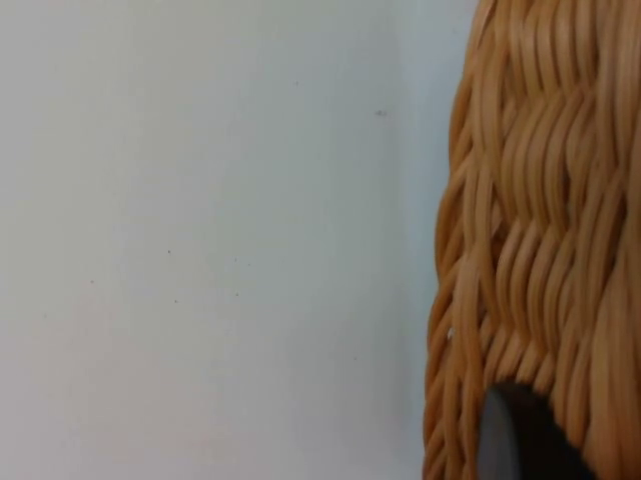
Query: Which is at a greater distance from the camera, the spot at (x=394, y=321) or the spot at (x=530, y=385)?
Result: The spot at (x=394, y=321)
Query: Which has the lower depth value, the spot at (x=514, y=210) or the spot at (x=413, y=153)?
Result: The spot at (x=514, y=210)
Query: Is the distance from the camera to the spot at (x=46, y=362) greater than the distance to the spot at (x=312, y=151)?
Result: No
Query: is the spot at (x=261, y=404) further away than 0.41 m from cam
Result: No
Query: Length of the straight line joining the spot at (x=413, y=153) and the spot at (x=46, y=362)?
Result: Approx. 0.195 m
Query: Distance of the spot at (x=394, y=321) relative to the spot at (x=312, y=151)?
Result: Approx. 0.101 m
